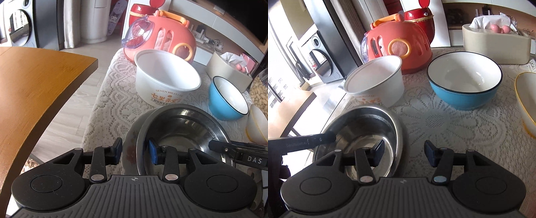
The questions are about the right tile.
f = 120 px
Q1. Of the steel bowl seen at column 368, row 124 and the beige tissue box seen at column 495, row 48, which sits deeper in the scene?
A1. The beige tissue box sits farther back.

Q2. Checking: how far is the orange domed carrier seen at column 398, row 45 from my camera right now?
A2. 28.4cm.

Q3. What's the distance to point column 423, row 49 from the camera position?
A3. 30.6cm, roughly.

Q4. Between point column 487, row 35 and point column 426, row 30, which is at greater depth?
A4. Point column 426, row 30 is further.

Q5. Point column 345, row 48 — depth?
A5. 121.8cm or so.

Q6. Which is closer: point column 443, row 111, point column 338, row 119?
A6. Point column 338, row 119 is closer.

